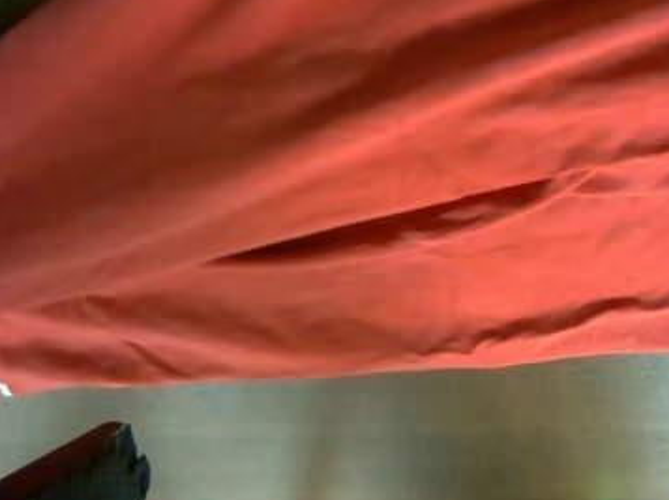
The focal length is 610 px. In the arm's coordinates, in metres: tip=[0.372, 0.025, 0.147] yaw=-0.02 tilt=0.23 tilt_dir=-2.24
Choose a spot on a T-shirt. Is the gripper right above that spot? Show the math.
T-shirt: pixel (398, 133)
Going straight down, the gripper lands at: (470, 100)
Gap right in the picture ≈ -0.025 m
Gap up in the picture ≈ -0.012 m
Picture right, in the arm's axes = (cos(yaw), sin(yaw)) = (cos(-0.02), sin(-0.02)) = (1.000, -0.020)
Picture up, in the arm's axes = (-sin(yaw), cos(yaw)) = (0.020, 1.000)
Move = gap right × picture right + gap up × picture up = -0.025 × (1.000, -0.020) + (-0.012) × (0.020, 1.000) = (-0.025, -0.011) m
Target = tip + move = (0.372, 0.025) + (-0.025, -0.011) = (0.347, 0.014) m
Length of the move = √((-0.025)² + (-0.011)²) = 0.027 m
Lined up (within 0.02 m)? 0.027 ≥ 0.02, so no
